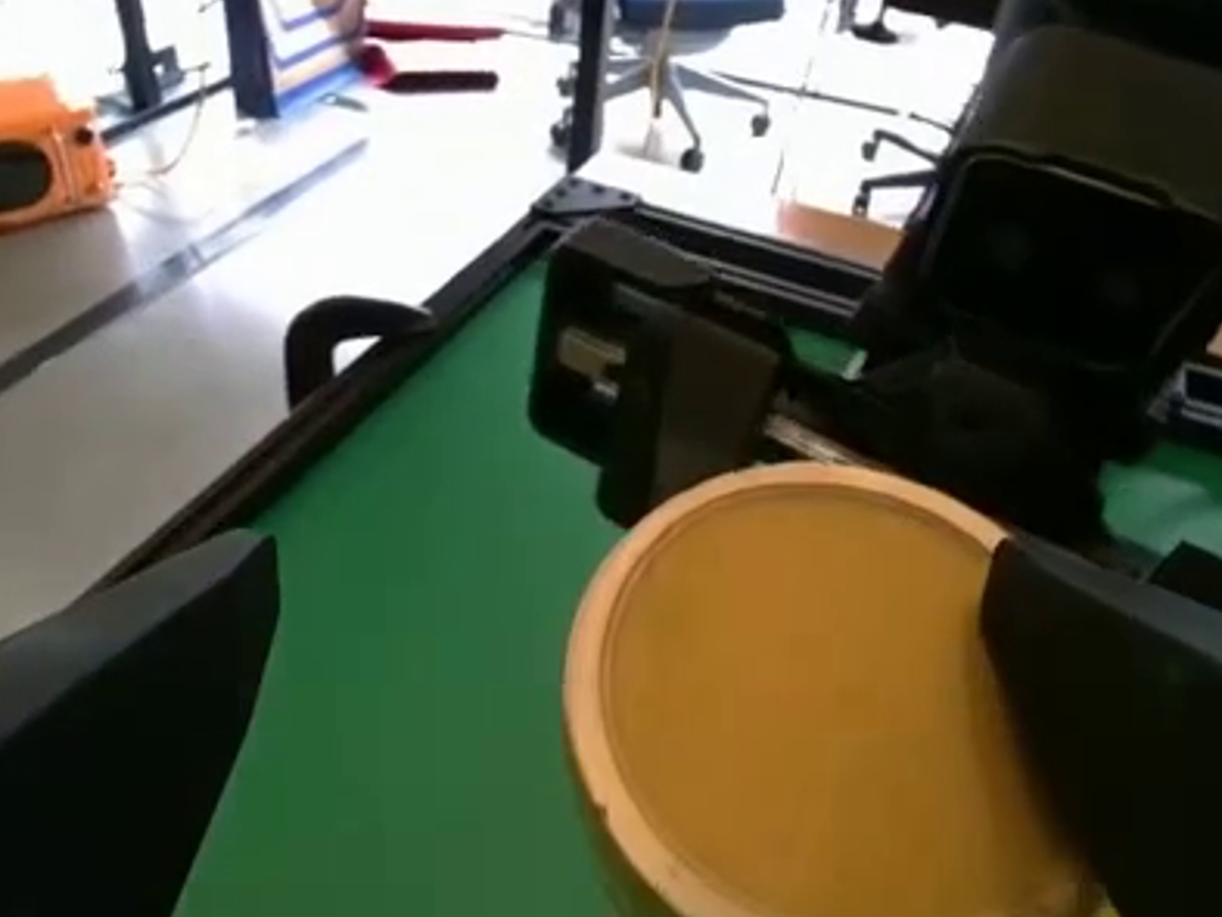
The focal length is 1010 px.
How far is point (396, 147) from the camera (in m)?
2.839
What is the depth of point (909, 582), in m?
0.104
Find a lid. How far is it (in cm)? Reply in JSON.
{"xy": [816, 663], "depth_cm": 10.2}
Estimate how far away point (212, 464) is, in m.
1.745
